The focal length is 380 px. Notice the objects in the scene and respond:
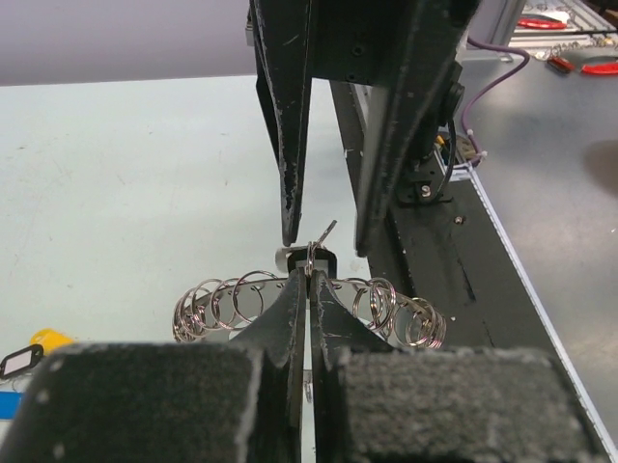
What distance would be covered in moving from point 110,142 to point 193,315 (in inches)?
18.75

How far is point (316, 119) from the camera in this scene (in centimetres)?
58.3

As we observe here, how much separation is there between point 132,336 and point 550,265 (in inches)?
17.60

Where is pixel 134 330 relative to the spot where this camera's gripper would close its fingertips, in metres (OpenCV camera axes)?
(-0.173, 0.077, 0.219)

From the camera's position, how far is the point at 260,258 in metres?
0.422

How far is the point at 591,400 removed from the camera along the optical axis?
32.8 cm

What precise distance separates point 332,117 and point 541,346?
1.363 ft

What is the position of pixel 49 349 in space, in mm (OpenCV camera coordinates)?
(-243, 107, 346)

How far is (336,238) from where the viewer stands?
1.446 ft

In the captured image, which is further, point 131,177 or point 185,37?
point 185,37

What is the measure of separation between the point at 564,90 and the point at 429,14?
0.690m

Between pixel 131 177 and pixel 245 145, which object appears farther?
pixel 245 145

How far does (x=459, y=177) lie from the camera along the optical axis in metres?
0.501

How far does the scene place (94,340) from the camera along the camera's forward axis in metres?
0.361

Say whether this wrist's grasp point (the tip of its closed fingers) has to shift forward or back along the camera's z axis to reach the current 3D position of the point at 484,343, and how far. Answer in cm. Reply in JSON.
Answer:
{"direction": "forward", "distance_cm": 20.9}

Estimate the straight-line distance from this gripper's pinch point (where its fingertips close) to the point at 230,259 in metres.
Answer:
0.286

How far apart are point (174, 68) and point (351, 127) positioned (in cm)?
38.5

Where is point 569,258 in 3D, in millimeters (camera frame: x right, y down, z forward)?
(289, 28, 421)

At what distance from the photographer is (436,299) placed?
0.389m

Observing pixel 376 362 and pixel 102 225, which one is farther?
pixel 102 225

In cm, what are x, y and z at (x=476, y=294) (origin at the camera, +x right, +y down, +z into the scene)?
(17.1, 6.3, 39.2)

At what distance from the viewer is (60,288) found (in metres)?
0.396

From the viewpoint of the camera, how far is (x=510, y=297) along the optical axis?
1.276 feet

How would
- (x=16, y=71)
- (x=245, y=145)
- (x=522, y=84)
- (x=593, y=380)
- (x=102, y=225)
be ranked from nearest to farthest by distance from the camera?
1. (x=593, y=380)
2. (x=102, y=225)
3. (x=245, y=145)
4. (x=522, y=84)
5. (x=16, y=71)

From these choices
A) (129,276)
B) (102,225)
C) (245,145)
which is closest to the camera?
(129,276)

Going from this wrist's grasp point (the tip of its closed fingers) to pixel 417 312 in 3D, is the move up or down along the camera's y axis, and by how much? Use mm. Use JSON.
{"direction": "down", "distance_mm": 19}

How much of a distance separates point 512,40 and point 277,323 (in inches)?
34.47
